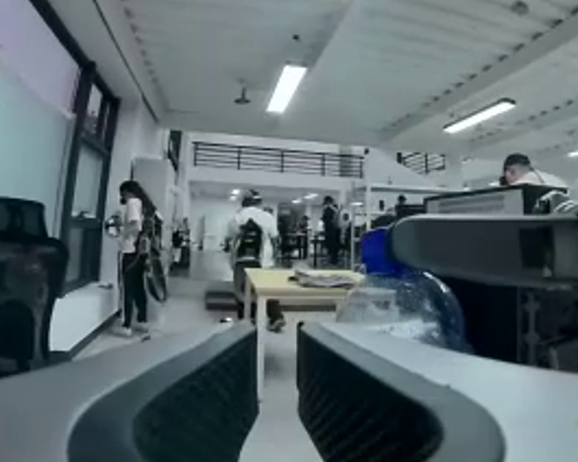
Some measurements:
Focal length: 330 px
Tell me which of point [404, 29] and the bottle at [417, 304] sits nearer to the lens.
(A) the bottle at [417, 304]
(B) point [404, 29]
A
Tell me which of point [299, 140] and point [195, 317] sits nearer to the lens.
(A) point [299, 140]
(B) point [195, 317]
B
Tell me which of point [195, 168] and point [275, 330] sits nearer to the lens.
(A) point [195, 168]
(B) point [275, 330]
B
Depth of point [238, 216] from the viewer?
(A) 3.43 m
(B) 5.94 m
A
